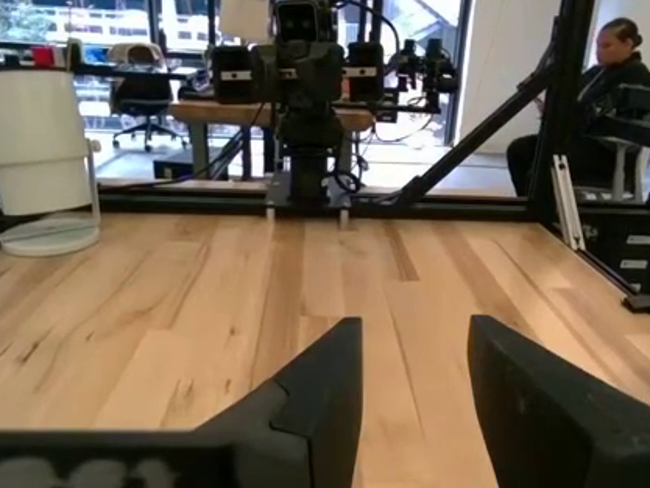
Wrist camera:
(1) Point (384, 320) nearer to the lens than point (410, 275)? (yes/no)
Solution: Yes
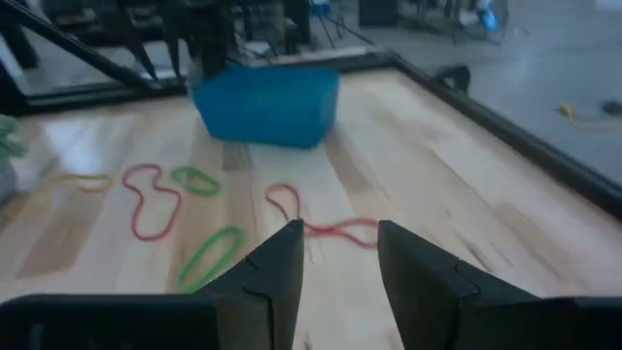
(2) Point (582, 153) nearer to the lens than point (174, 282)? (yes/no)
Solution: No
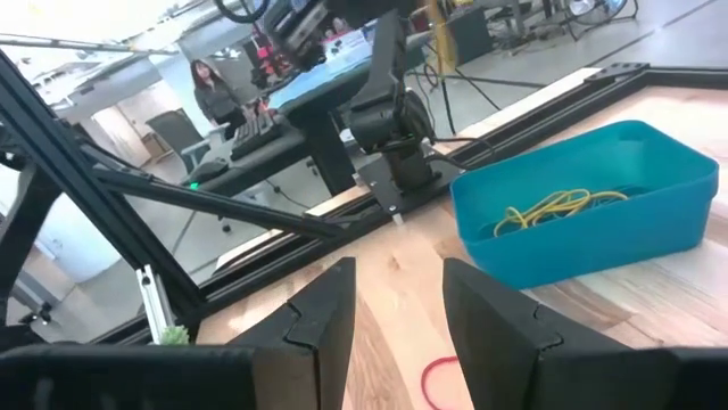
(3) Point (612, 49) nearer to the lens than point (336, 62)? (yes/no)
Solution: No
